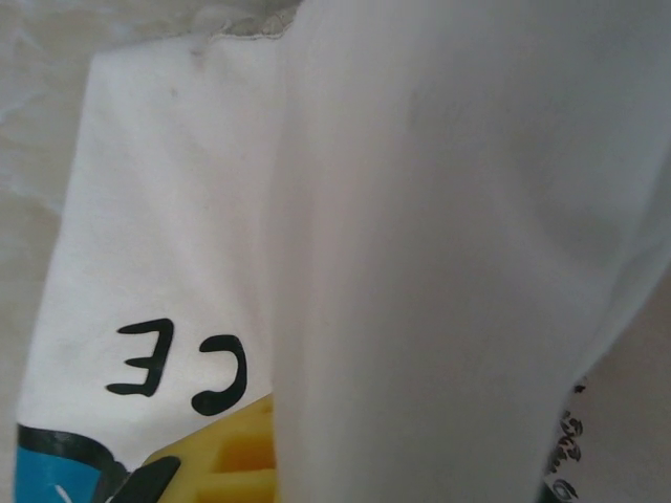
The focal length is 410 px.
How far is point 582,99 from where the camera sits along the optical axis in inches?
8.89

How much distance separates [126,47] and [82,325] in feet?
0.529

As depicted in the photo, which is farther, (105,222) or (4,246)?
(105,222)

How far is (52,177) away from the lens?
0.221 m

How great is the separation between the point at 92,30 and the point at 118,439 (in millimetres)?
232

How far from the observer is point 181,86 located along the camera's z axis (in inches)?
10.08

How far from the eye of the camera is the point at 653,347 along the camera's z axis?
0.170 metres

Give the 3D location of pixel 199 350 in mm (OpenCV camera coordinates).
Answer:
(-85, 59, 257)

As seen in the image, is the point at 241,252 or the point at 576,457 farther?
the point at 241,252

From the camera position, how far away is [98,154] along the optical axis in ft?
0.850

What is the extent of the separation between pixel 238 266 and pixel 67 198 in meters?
0.100

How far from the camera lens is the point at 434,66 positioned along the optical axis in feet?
0.716

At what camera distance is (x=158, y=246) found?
25.7 centimetres

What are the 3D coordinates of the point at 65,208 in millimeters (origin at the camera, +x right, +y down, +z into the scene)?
(-148, -26, 224)

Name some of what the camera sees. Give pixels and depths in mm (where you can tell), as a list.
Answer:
- black lettering (161, 363): 249 mm
- white cloth (440, 263)

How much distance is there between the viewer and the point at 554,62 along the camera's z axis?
0.224 m

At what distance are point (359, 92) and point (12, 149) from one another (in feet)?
0.613

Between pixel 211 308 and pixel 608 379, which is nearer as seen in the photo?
pixel 608 379
